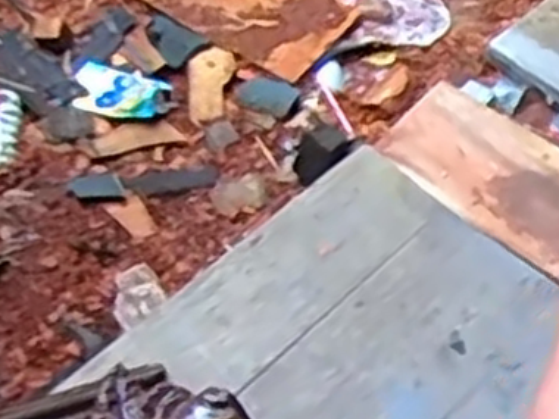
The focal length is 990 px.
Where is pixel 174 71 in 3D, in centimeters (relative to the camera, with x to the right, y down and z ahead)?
(-16.8, -22.4, 161.7)

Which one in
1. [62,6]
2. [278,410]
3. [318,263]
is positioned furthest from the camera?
[62,6]

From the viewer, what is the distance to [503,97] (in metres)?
1.558

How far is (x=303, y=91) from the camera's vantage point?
159.9cm

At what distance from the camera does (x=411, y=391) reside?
1219mm

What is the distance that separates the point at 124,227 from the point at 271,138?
270mm

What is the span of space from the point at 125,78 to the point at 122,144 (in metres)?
0.140

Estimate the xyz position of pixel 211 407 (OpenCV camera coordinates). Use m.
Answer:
(-0.026, 0.078, 0.403)

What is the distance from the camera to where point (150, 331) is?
4.157 ft

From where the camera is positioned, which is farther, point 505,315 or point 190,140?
point 190,140

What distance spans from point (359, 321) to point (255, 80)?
1.673 feet

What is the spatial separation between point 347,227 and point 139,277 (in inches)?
11.44

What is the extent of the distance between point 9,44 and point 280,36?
449mm

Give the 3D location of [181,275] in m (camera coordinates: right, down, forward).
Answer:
(-0.134, 0.092, 1.415)

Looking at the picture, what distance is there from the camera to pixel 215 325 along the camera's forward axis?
1.283 metres

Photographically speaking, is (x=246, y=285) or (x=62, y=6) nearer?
(x=246, y=285)

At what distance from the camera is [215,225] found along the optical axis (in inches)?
57.55

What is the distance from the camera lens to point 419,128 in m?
1.530

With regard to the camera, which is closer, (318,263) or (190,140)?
(318,263)

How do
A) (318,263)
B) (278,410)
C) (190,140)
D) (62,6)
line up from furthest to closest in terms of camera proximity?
(62,6), (190,140), (318,263), (278,410)

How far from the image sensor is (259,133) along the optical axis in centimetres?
155.6

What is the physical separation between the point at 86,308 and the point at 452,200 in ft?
1.724

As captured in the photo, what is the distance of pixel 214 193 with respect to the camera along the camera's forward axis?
1.498m
